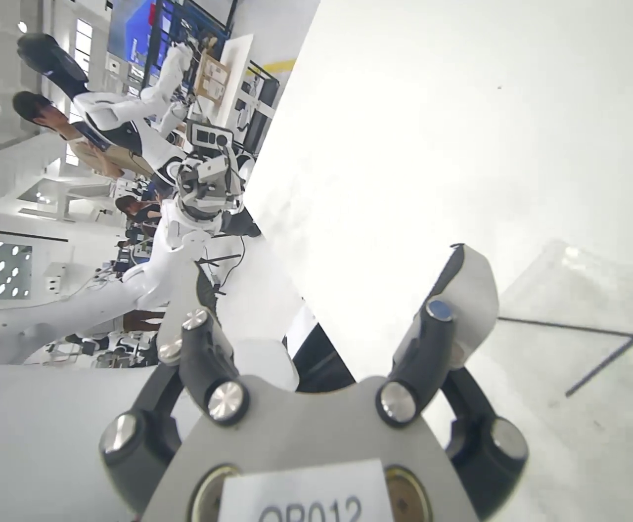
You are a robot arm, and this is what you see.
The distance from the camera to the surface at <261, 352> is 52 cm.
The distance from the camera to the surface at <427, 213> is 26 cm.
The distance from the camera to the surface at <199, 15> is 334 cm.
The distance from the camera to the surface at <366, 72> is 37 cm.
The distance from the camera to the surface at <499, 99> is 22 cm.
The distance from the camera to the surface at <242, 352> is 49 cm.
